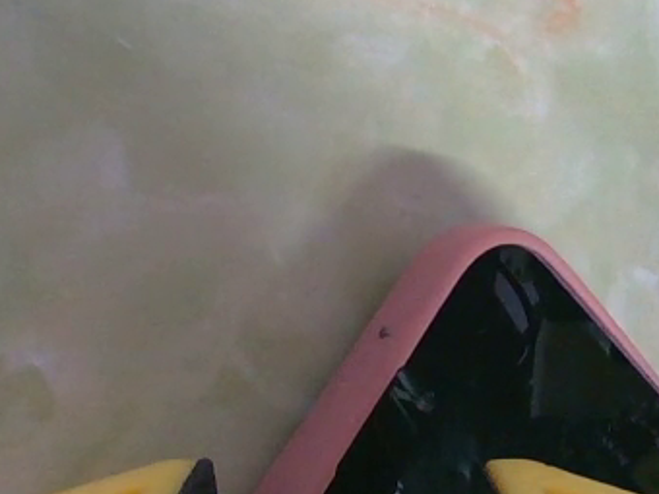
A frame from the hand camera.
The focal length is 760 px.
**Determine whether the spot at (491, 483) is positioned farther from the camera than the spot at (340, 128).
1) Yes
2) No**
2

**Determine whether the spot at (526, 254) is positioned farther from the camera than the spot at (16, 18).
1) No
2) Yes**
2

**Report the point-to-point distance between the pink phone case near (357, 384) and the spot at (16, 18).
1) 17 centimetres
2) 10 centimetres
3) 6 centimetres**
3

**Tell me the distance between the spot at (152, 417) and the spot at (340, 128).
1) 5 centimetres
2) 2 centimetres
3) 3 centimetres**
1

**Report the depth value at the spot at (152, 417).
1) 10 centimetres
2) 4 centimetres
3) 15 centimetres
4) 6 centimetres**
1

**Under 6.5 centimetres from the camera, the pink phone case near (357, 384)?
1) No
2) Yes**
1

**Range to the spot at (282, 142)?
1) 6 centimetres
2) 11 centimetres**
2

